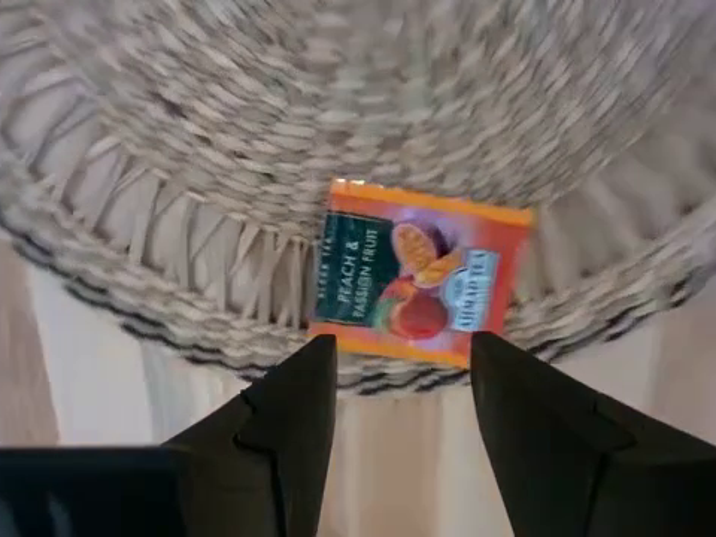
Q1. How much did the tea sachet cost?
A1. I can't tell from the photo how much the tea sachet cost.

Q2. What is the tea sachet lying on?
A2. The tea sachet is lying on a round, woven, mat-like piece.

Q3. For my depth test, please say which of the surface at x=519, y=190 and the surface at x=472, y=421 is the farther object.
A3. surface at x=472, y=421

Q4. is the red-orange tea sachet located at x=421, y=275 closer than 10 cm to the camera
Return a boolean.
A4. false

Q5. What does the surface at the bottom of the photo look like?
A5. It is a pale surface with wood-like stripes in light brown and whitish tones.

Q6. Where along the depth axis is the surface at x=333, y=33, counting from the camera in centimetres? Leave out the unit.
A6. 17.1

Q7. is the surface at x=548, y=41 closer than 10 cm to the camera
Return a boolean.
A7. false

